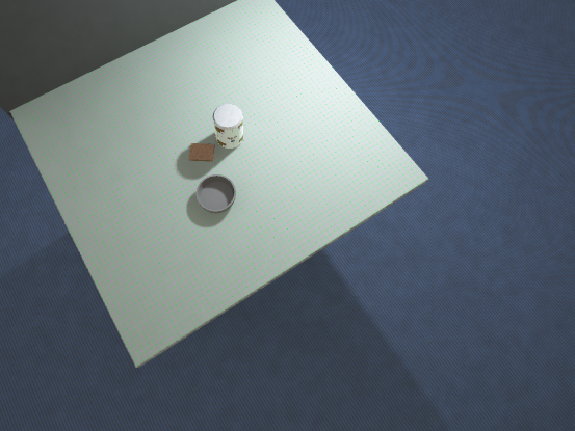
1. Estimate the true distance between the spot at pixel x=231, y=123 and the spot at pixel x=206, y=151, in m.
0.126m
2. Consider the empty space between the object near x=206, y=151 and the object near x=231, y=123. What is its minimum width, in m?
0.011m
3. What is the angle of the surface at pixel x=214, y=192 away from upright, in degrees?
90 degrees
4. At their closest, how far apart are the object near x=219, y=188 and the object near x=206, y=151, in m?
0.052m
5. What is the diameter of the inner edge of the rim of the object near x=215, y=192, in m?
0.092m
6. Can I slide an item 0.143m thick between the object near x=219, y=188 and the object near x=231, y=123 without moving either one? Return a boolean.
false
